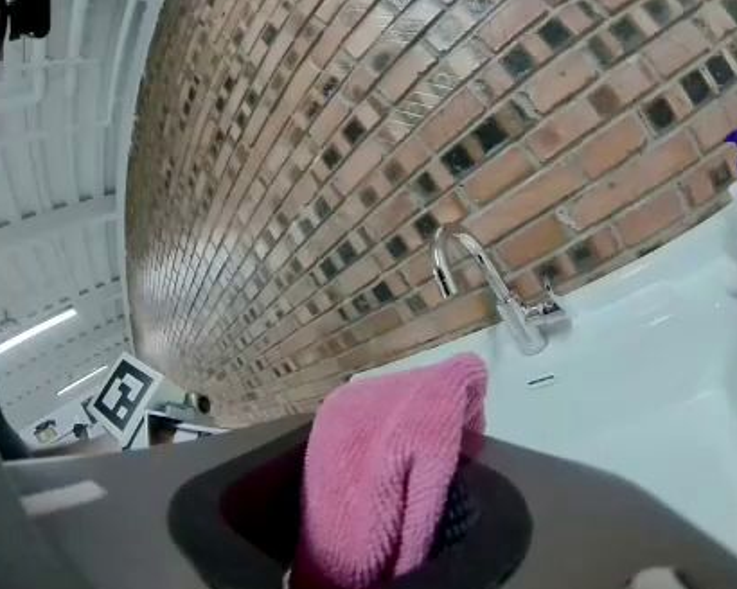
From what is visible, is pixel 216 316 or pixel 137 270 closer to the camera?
pixel 216 316

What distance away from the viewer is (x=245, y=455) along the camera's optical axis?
0.07 meters

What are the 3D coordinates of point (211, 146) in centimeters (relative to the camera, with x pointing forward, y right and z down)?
(73.9, -51.2, -48.3)

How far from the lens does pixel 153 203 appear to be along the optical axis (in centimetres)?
116.7

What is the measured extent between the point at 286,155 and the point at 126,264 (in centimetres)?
256.3

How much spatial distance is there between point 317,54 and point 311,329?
71.9 cm

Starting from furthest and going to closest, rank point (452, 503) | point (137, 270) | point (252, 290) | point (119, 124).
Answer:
point (137, 270)
point (119, 124)
point (252, 290)
point (452, 503)

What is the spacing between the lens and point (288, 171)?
62.0 centimetres

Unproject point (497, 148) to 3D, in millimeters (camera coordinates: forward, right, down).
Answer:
(384, 210, -234)

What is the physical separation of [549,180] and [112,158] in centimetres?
267.3

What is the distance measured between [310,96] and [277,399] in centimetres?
118.2

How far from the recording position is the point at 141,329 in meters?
2.83

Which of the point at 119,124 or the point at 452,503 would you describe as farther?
the point at 119,124

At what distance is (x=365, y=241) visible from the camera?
59.0cm

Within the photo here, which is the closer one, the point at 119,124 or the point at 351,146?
the point at 351,146

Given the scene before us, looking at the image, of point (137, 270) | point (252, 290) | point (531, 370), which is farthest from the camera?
point (137, 270)

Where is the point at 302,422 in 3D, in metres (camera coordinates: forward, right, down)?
(0.093, -0.023, 0.047)

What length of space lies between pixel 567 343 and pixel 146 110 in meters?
1.74

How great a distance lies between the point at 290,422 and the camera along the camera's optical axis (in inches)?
3.62

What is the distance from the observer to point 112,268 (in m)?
2.55

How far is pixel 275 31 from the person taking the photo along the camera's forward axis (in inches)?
18.30

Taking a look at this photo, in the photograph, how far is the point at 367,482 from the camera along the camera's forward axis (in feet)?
0.24

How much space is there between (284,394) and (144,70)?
5.417ft
